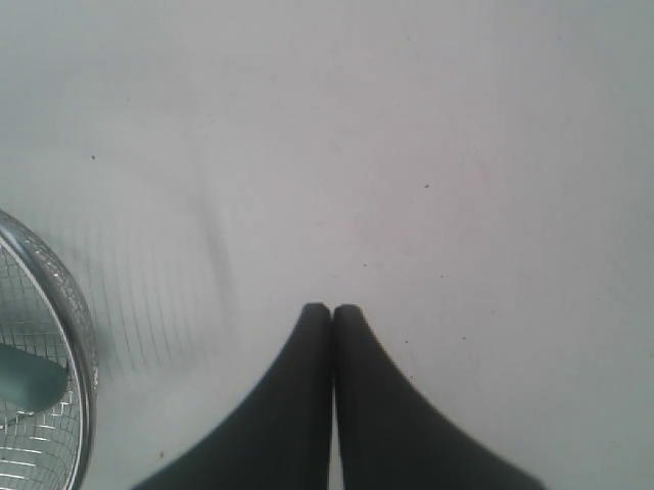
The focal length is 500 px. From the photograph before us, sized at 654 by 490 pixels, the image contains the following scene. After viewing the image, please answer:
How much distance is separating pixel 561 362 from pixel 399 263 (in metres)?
0.087

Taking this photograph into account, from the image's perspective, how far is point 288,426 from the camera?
0.233ft

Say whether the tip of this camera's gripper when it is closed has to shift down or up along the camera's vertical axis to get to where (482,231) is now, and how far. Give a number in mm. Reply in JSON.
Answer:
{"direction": "up", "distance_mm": 31}

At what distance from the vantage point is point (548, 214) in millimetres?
223

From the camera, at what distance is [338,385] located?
0.302ft

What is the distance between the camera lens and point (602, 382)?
0.765 ft

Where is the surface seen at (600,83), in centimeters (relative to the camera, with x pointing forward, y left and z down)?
(20.9, -11.3, -5.8)

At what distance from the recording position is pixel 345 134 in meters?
0.228

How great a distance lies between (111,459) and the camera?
0.911 ft

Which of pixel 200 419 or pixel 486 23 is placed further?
pixel 200 419

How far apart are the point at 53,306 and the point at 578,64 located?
0.743 feet

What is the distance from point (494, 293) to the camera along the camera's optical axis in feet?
0.762

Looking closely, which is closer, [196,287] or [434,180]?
[434,180]

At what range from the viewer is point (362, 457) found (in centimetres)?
6.3

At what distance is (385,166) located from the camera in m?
0.228

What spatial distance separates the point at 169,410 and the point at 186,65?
0.175 m

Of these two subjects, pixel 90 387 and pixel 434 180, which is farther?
pixel 434 180

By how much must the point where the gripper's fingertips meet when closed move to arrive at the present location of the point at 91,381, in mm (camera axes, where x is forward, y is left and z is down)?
(74, 91, 26)

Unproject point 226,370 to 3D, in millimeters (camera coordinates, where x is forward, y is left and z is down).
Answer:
(258, 50, 74)

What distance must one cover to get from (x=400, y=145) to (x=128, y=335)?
0.550 ft

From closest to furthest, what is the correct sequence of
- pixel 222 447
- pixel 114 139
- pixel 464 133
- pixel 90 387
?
pixel 222 447, pixel 90 387, pixel 464 133, pixel 114 139

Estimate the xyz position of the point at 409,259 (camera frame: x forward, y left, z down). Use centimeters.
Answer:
(23.5, -3.9, 1.6)

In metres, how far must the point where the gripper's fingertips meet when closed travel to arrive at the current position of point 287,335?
0.133

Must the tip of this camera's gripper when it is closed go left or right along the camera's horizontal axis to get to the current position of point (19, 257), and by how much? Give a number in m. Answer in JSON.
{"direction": "left", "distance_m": 0.118}

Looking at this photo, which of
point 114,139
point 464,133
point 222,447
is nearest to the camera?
point 222,447

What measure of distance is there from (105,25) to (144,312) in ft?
0.457

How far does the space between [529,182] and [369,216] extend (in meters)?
0.071
